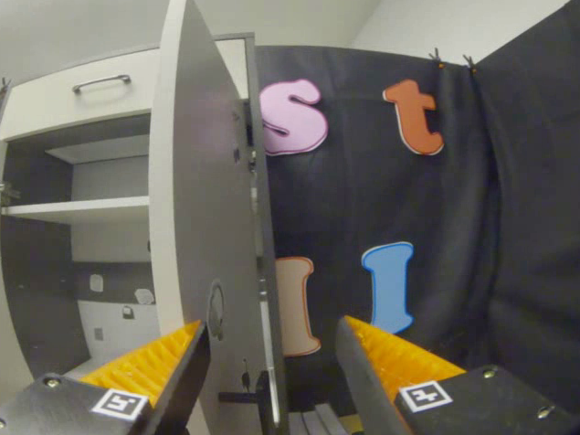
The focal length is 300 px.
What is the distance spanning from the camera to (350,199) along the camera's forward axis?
0.72m

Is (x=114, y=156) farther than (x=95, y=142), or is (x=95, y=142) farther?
(x=114, y=156)

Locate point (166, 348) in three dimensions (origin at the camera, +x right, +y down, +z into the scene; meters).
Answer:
(-0.053, 0.067, 0.110)

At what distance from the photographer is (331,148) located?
0.73m

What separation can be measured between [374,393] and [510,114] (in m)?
1.02

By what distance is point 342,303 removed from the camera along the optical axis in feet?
2.31

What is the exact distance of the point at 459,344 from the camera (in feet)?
2.44

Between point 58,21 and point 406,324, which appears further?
point 58,21

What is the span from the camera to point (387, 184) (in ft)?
2.41

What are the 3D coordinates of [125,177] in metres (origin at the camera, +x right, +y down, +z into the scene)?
(-0.416, -0.111, 0.655)

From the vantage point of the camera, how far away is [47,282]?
0.49 m

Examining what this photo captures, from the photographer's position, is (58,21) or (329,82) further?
(58,21)

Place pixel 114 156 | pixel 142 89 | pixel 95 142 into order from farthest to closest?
pixel 114 156, pixel 95 142, pixel 142 89

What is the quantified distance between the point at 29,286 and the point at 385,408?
682 millimetres

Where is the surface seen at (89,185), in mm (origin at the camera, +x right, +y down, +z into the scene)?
(-526, -87, 637)

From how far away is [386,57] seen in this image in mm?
832

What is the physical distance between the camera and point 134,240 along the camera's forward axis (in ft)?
2.10

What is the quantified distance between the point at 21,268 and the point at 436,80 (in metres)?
1.32

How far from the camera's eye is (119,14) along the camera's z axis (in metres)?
1.25

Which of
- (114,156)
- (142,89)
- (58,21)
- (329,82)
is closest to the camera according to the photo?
(142,89)

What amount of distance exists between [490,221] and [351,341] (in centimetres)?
87.7

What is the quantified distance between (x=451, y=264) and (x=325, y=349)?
0.43 metres

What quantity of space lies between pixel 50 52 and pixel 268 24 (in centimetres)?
174.2
